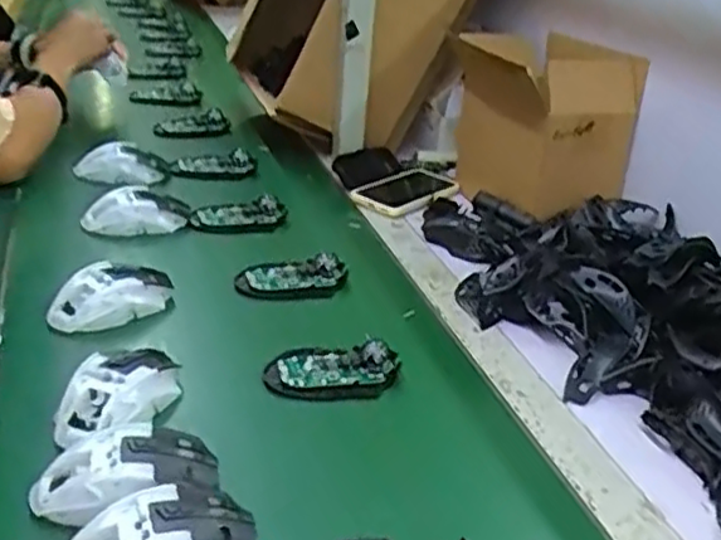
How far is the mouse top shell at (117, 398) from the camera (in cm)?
62.1
